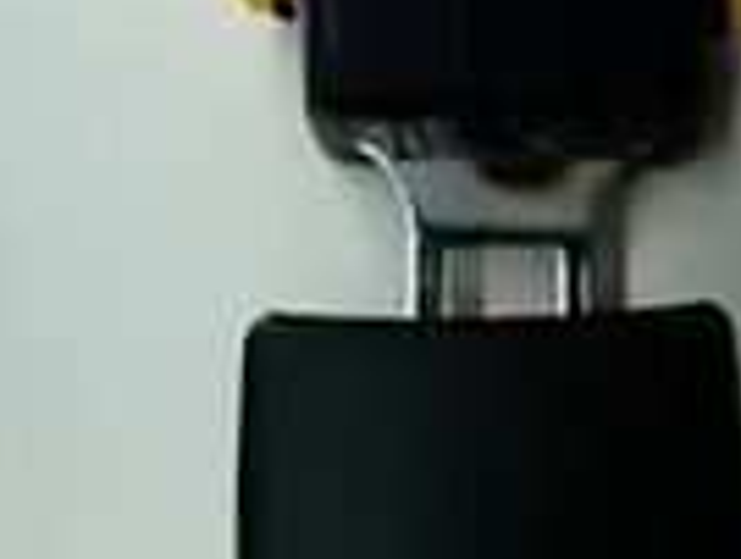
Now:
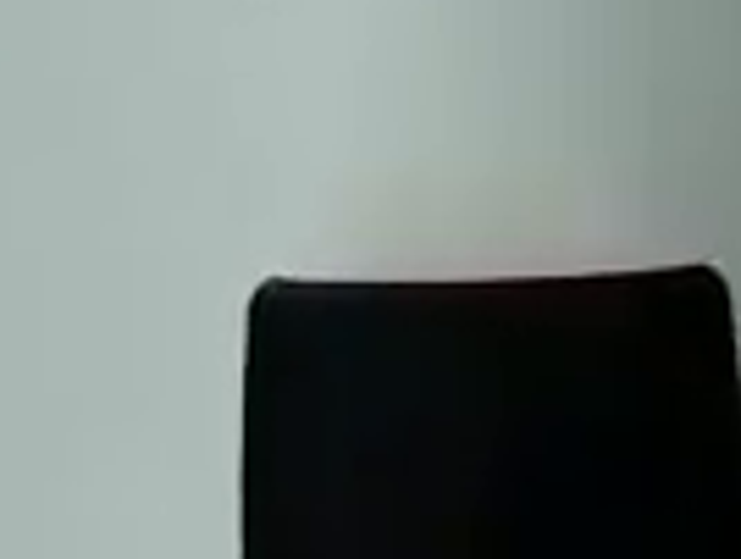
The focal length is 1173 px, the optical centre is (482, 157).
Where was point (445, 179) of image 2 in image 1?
out of view
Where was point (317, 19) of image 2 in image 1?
out of view
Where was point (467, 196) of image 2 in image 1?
out of view
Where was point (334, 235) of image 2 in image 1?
out of view
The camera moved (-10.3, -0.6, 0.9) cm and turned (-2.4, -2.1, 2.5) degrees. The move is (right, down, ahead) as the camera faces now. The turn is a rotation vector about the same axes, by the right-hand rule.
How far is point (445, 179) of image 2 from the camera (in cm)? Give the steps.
Match in image 1: out of view, so can't triangulate
Depth: about 15.2 cm
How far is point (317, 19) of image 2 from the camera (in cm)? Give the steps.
Match in image 1: out of view, so can't triangulate
Depth: about 16.3 cm
